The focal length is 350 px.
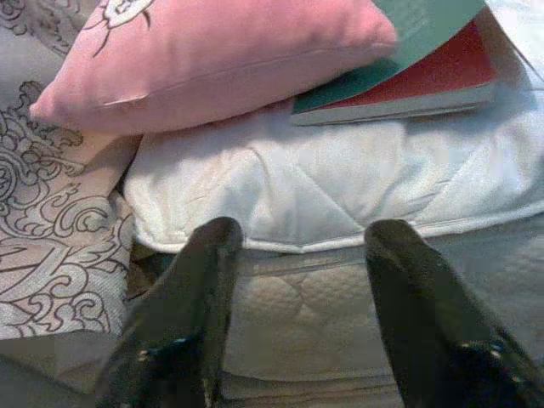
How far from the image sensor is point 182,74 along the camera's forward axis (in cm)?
26.2

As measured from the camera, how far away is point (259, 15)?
24.1cm

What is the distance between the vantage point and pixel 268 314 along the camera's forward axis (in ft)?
1.173

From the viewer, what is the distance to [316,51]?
0.245m

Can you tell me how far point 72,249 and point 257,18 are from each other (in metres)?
0.206

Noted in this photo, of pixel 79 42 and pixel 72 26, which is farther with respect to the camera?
pixel 72 26

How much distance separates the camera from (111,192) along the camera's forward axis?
0.996ft

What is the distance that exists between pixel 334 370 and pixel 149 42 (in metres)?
0.423

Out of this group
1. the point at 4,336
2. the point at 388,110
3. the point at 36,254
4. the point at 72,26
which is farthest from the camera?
the point at 72,26

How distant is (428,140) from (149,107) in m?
0.223

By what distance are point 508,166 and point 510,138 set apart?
20mm

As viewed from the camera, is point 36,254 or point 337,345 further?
point 337,345

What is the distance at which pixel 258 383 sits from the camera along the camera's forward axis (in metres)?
0.485

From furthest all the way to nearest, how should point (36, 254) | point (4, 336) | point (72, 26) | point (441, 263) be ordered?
point (72, 26), point (36, 254), point (4, 336), point (441, 263)

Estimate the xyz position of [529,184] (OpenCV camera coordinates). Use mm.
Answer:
(188, -16, 256)

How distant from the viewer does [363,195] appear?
10.93 inches

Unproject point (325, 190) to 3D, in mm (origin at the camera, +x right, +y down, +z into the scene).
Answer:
(41, -12, 283)

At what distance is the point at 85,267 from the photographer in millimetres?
223

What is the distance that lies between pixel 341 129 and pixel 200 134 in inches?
5.16

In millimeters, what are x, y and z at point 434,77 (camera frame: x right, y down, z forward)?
(120, -96, 259)

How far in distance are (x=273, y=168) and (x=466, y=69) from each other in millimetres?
162

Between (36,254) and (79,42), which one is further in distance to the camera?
(79,42)

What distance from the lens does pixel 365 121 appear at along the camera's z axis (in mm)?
281
